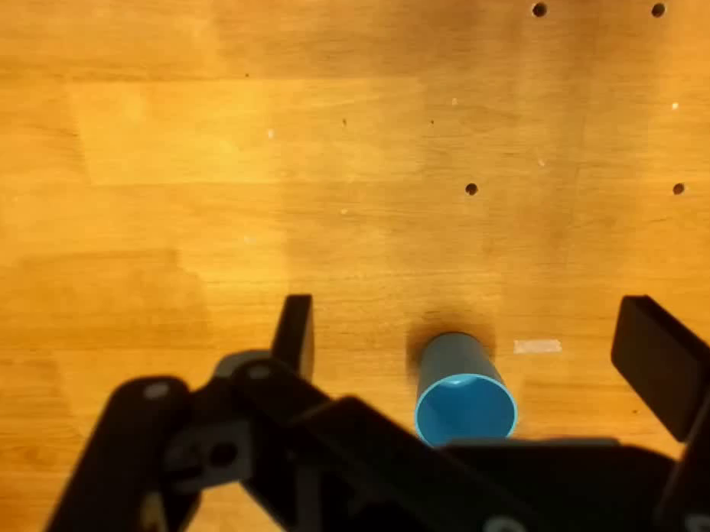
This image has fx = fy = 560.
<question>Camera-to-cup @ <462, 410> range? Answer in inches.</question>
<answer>19 inches</answer>
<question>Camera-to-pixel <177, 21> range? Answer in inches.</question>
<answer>16 inches</answer>
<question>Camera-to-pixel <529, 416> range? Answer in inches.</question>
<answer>20 inches</answer>
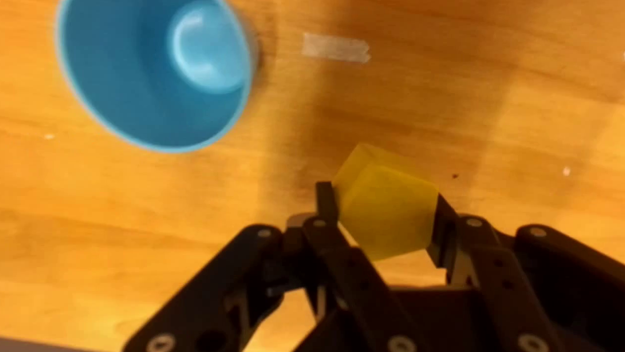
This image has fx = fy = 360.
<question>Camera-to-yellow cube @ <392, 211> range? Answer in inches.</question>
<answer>6 inches</answer>
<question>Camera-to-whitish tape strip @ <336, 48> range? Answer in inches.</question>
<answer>9 inches</answer>
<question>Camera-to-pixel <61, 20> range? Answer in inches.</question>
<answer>6 inches</answer>
